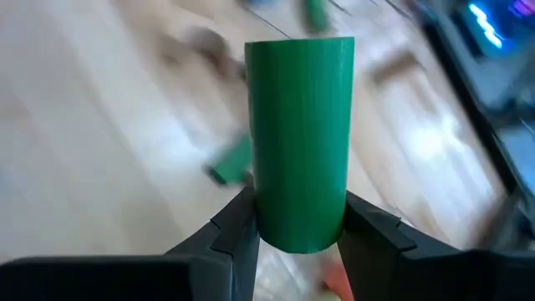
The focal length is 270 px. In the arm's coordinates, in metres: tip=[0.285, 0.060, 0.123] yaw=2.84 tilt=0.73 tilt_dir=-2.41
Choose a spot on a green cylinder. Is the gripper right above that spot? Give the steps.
Green cylinder: pixel (299, 69)
Spot straight below the gripper: (298, 198)
Error right in the picture ≈ -0.024 m
Error up in the picture ≈ 0.027 m
Picture right, in the arm's axes = (cos(yaw), sin(yaw)) = (cos(2.84), sin(2.84)) = (-0.955, 0.297)
Picture up, in the arm's axes = (-sin(yaw), cos(yaw)) = (-0.297, -0.955)
Move = error right · picture right + error up · picture up = -0.024 · (-0.955, 0.297) + 0.027 · (-0.297, -0.955) = (0.015, -0.033) m
New position = tip + move = (0.285, 0.060) + (0.015, -0.033) = (0.300, 0.027) m
Distance to move = √(0.015² + (-0.033)²) = 0.036 m
Lined up (within 0.02 m)? 0.036 ≥ 0.02, so no
